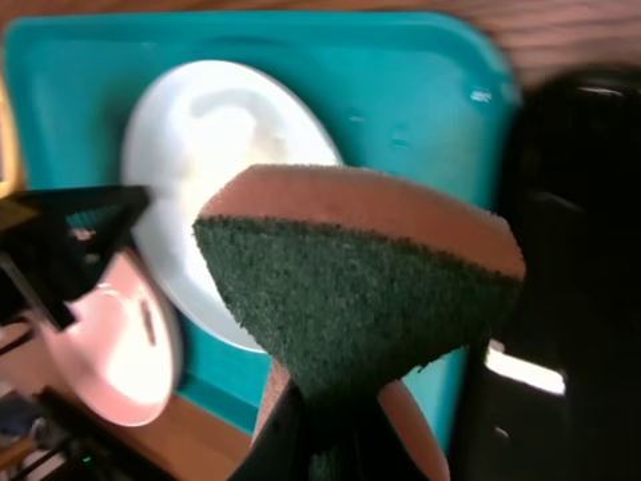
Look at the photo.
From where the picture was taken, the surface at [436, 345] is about 7 centimetres away.
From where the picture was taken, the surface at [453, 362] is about 23 centimetres away.
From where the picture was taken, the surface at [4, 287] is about 24 centimetres away.
